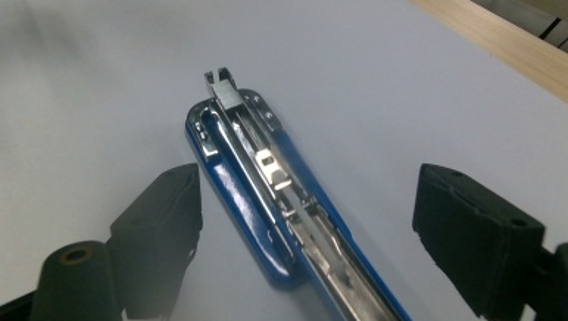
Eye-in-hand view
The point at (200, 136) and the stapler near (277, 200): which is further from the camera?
The point at (200, 136).
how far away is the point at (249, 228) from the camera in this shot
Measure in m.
Approximately 0.169 meters.
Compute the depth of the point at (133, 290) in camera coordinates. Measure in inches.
Approximately 2.5 inches.
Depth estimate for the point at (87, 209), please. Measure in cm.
Approximately 18.4 centimeters.
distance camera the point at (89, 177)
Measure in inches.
Approximately 7.8 inches.
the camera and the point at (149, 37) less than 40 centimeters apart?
Yes.
